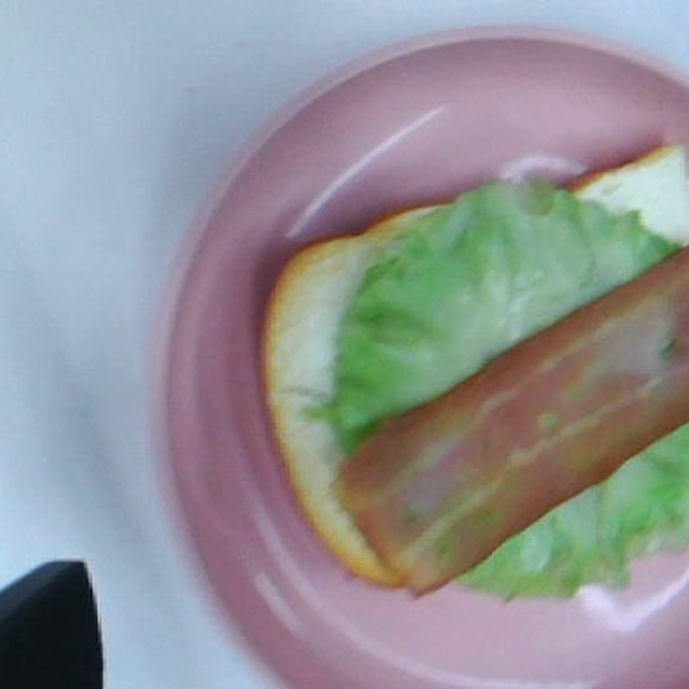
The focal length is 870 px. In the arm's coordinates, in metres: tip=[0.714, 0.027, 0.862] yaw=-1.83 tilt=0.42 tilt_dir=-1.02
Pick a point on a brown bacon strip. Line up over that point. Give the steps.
Brown bacon strip: at (460, 471)
Going straight down, the gripper lands at: (299, 483)
Gap right in the image ≈ 0.037 m
Gap up in the image ≈ 0.005 m
Image right, in the arm's axes = (cos(yaw), sin(yaw)) = (cos(-1.83), sin(-1.83)) = (-0.256, -0.967)
Image up, in the arm's axes = (-sin(yaw), cos(yaw)) = (0.967, -0.256)
Move = gap right * image right + gap up * image up = 0.037 * (-0.256, -0.967) + 0.005 * (0.967, -0.256) = (-0.005, -0.037) m
Target = tip + move = (0.714, 0.027) + (-0.005, -0.037) = (0.709, -0.010) m
Distance to move = sqrt((-0.005)^2 + (-0.037)^2) = 0.037 m
Already lined up (within 0.02 m)? 0.037 >= 0.02, so no
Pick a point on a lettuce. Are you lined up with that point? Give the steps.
Lettuce: at (499, 261)
Going straight down, the gripper lands at: (299, 483)
Gap right in the image ≈ 0.049 m
Gap up in the image ≈ 0.057 m
Image right, in the arm's axes = (cos(yaw), sin(yaw)) = (cos(-1.83), sin(-1.83)) = (-0.256, -0.967)
Image up, in the arm's axes = (-sin(yaw), cos(yaw)) = (0.967, -0.256)
Move = gap right * image right + gap up * image up = 0.049 * (-0.256, -0.967) + 0.057 * (0.967, -0.256) = (0.043, -0.062) m
Target = tip + move = (0.714, 0.027) + (0.043, -0.062) = (0.757, -0.035) m
Distance to move = sqrt(0.043^2 + (-0.062)^2) = 0.075 m
Lined up (within 0.02 m)? 0.075 >= 0.02, so no
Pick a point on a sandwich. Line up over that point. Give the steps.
Sandwich: at (512, 368)
Going straight down, the gripper lands at: (299, 483)
Gap right in the image ≈ 0.052 m
Gap up in the image ≈ 0.030 m
Image right, in the arm's axes = (cos(yaw), sin(yaw)) = (cos(-1.83), sin(-1.83)) = (-0.256, -0.967)
Image up, in the arm's axes = (-sin(yaw), cos(yaw)) = (0.967, -0.256)
Move = gap right * image right + gap up * image up = 0.052 * (-0.256, -0.967) + 0.030 * (0.967, -0.256) = (0.016, -0.058) m
Target = tip + move = (0.714, 0.027) + (0.016, -0.058) = (0.730, -0.031) m
Distance to move = sqrt(0.016^2 + (-0.058)^2) = 0.060 m
Already lined up (within 0.02 m)? 0.060 >= 0.02, so no
